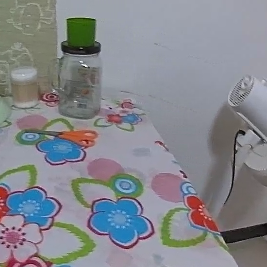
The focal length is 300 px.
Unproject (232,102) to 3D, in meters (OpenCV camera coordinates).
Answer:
(0.241, -0.081, 0.696)

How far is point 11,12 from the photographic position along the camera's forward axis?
551 millimetres

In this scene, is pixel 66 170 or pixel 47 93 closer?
pixel 66 170

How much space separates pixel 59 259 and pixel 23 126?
298mm

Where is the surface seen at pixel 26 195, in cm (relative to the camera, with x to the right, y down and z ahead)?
(-13.8, 7.9, 36.4)

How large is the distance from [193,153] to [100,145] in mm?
468

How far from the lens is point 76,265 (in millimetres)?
284

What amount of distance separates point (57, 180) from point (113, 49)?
37.5 centimetres

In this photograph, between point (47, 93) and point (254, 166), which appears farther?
point (254, 166)

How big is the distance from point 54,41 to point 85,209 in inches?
15.94

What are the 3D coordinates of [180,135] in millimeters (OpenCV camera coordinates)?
(133, 2, 843)

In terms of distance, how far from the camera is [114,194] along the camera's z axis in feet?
1.283

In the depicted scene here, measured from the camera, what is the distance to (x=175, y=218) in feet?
1.211

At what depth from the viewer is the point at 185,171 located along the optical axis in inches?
36.06

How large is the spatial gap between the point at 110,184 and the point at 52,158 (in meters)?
0.102

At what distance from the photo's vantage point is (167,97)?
30.28 inches

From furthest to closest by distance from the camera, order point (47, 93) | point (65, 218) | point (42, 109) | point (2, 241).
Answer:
point (47, 93), point (42, 109), point (65, 218), point (2, 241)

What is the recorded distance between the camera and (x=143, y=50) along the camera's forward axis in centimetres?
68.6

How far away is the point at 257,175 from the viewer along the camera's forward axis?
2.323 ft

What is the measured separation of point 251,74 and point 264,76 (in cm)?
5.4

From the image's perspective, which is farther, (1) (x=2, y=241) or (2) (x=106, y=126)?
(2) (x=106, y=126)

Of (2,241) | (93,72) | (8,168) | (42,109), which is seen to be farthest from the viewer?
(42,109)

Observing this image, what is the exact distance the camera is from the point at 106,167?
439mm
